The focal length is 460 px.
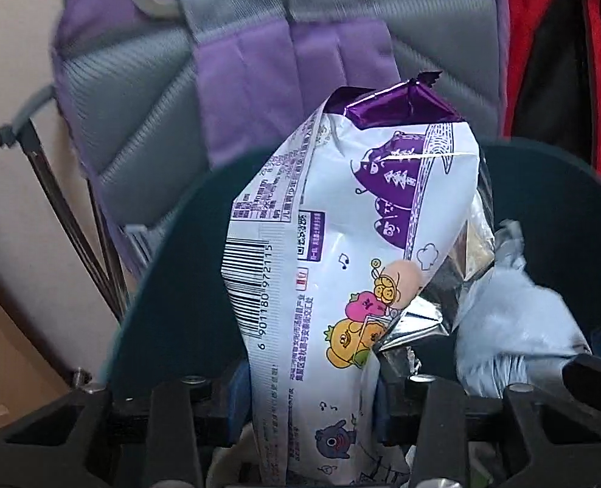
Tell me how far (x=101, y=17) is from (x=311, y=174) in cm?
18.0

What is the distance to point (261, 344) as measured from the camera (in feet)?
0.436

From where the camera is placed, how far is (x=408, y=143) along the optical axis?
0.421ft

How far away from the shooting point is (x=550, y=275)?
0.251 metres

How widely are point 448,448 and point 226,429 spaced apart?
5.0 centimetres

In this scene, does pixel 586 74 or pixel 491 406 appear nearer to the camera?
pixel 491 406

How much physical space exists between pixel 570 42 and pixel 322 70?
0.303m

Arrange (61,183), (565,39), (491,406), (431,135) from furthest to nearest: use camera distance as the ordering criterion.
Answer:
1. (61,183)
2. (565,39)
3. (431,135)
4. (491,406)

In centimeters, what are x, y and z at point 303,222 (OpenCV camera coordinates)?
(0.1, -0.6, 12.9)

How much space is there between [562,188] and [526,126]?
0.709 ft

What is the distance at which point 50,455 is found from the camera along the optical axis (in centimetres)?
6.3

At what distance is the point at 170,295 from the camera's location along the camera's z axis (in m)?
0.203

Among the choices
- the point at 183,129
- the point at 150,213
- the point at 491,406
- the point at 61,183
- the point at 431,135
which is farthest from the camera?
the point at 61,183

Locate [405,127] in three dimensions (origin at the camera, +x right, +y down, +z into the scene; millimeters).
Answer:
(31, -35, 132)

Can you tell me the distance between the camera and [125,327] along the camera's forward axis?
0.542 ft

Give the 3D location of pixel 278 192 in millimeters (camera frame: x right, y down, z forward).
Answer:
(-6, -15, 135)

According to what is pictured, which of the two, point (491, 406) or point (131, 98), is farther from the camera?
point (131, 98)

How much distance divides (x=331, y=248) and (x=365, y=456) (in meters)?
0.065

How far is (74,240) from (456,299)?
459 millimetres

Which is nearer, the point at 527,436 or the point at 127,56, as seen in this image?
the point at 527,436

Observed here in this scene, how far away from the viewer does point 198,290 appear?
22.9 centimetres

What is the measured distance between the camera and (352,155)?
129 mm

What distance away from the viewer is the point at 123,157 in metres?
0.274
